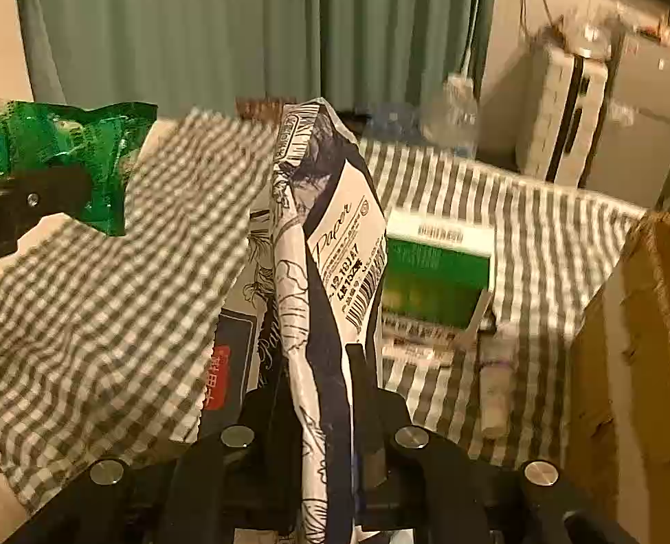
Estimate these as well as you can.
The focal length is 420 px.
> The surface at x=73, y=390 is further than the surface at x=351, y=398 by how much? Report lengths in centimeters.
Approx. 18.9 centimetres.
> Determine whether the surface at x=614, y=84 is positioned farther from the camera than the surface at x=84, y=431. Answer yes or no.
Yes.
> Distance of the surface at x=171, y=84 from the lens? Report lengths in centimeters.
Approx. 109.0 centimetres.
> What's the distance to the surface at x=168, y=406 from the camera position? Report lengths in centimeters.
Approx. 28.9 centimetres.
